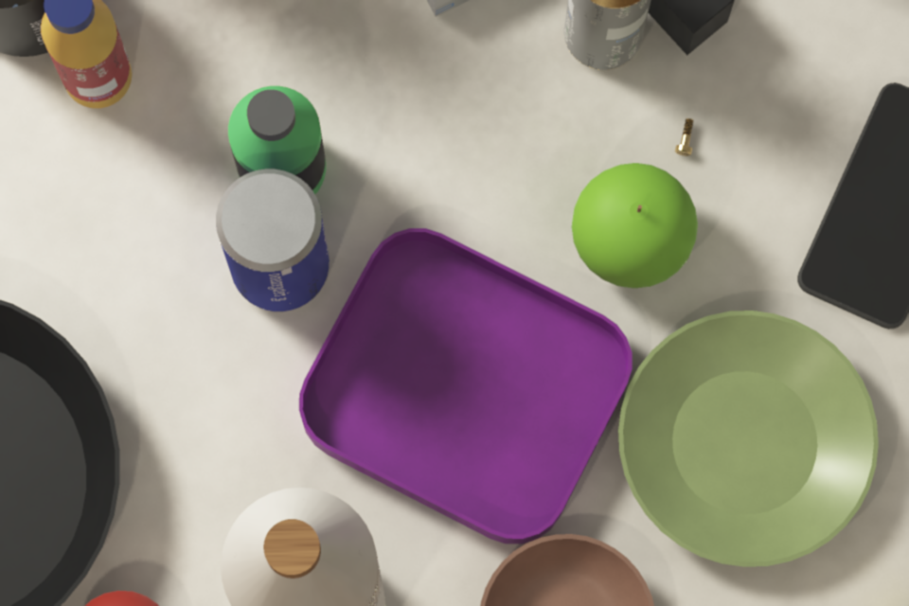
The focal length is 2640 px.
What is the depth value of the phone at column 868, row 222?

Along the camera's viewing axis, the phone at column 868, row 222 is 1.76 m out.

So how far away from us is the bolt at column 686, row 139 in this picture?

The photo places the bolt at column 686, row 139 at a depth of 1.77 m.

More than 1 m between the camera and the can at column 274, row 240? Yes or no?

yes

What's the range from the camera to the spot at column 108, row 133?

The spot at column 108, row 133 is at a depth of 1.78 m.

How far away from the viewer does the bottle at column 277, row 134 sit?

The bottle at column 277, row 134 lies at roughly 1.65 m from the camera.

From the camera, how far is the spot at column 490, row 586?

The spot at column 490, row 586 sits 1.68 m from the camera.

